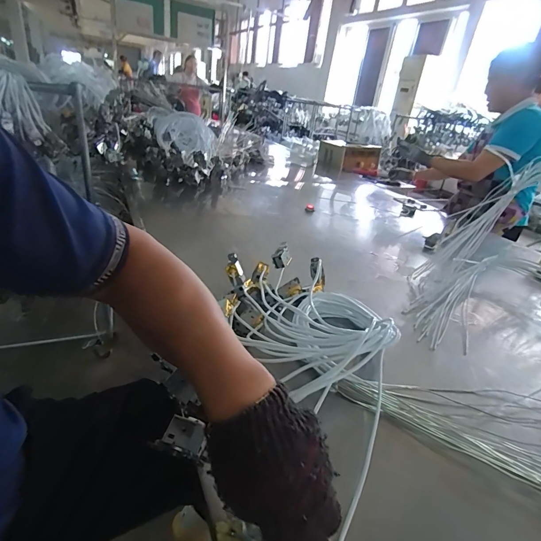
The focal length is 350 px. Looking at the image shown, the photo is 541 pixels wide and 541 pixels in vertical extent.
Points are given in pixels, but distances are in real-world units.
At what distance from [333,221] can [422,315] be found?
3.896ft

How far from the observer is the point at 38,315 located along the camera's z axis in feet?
4.519

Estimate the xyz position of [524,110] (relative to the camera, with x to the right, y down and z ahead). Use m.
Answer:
(1.025, -0.648, 1.398)

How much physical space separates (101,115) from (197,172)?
14.27 inches

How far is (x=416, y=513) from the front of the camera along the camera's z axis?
23.95 inches

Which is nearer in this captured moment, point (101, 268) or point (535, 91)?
point (101, 268)

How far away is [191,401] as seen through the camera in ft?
1.362

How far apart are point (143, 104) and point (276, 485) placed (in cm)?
200.0

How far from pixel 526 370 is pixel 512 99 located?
1.433 metres

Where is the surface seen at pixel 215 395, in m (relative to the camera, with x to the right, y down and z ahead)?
(-0.042, 0.096, 0.267)

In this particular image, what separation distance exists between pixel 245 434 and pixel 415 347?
0.445 m

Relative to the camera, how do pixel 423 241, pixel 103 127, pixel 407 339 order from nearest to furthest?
pixel 407 339 → pixel 423 241 → pixel 103 127

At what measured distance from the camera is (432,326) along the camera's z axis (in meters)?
0.659

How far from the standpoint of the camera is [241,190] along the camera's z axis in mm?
1911

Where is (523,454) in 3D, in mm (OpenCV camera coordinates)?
(308, 224, 421)

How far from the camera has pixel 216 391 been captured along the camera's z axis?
0.878ft

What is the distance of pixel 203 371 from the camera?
0.284 m

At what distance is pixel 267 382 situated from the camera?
0.910 feet

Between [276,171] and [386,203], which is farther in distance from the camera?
[276,171]

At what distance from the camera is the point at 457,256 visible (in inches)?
34.57

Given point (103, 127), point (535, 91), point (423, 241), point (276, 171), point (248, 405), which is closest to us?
point (248, 405)

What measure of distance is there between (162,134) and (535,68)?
156.5cm

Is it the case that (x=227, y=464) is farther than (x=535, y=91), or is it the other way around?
(x=535, y=91)
